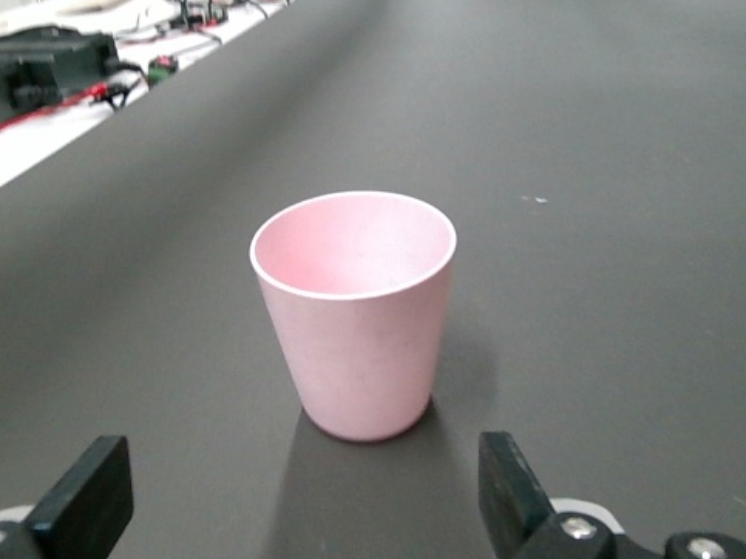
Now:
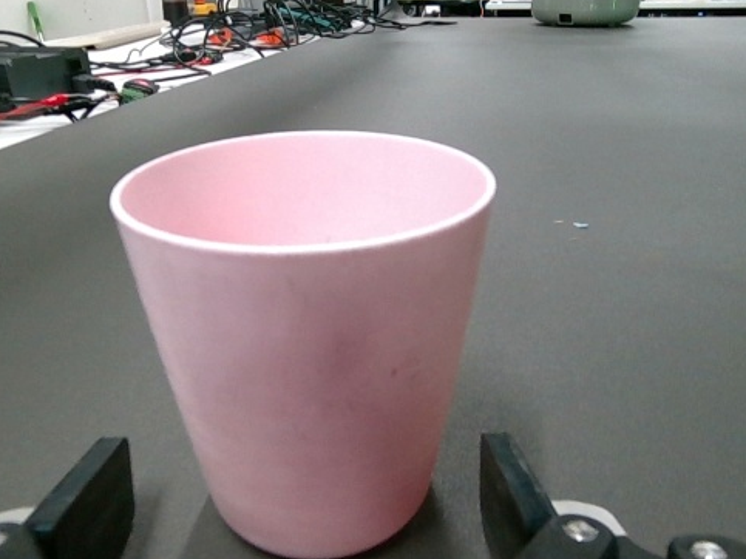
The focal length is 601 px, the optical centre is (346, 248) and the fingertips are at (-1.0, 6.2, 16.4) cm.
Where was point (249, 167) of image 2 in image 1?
[312, 225]
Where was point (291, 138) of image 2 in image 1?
[332, 199]
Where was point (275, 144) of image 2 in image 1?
[324, 205]
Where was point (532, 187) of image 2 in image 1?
[508, 163]
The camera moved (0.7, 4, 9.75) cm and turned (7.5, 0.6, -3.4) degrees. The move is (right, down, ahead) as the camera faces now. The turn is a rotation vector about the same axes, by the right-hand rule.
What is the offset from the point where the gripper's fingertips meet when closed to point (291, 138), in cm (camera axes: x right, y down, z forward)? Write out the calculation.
Match in image 1: (332, 199)
Lens distortion: small
With the camera's turn undone = (332, 199) rotated by (-7.5, -0.6, 3.4) degrees = (326, 277)
Parallax in y = 277 - 138 = 139 px
Pixels from centre = 277 - 248 = 29 px
Depth = (focal length * move down - pixels from centre * move ahead) / parallax = (601 * 4 - 29 * 9.75) / 139 = (2404 - 282.75) / 139 = 2121.25 / 139 = 15.3 cm
Right of the camera = (x - centre x) * depth / focal length = (291 - 346) * 15.3 / 601 = -1.4 cm
Down from the camera = (y - centre y) * depth / focal length = (138 - 248) * 15.3 / 601 = -2.8 cm
Offset = (right, down, depth) - fingertips = (-1.4, -2.8, 15.3) - (-1.0, 6.2, 16.4) = (-0.4, -9.0, -1.1) cm
Between the fingers? no
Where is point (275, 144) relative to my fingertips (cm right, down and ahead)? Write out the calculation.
Match in image 1: (324, 205)
Lens distortion: small
With the camera's turn undone = (324, 205) rotated by (-7.5, -0.6, 3.4) degrees = (318, 282)
Parallax in y = 282 - 144 = 138 px
Pixels from centre = 282 - 248 = 34 px
Depth = (focal length * move down - pixels from centre * move ahead) / parallax = (601 * 4 - 34 * 9.75) / 138 = (2404 - 331.5) / 138 = 2072.5 / 138 = 15.0 cm
Right of the camera = (x - centre x) * depth / focal length = (275 - 346) * 15.0 / 601 = -1.8 cm
Down from the camera = (y - centre y) * depth / focal length = (144 - 248) * 15.0 / 601 = -2.6 cm
Offset = (right, down, depth) - fingertips = (-1.8, -2.6, 15.0) - (-1.0, 6.2, 16.4) = (-0.8, -8.8, -1.4) cm
Between the fingers? no
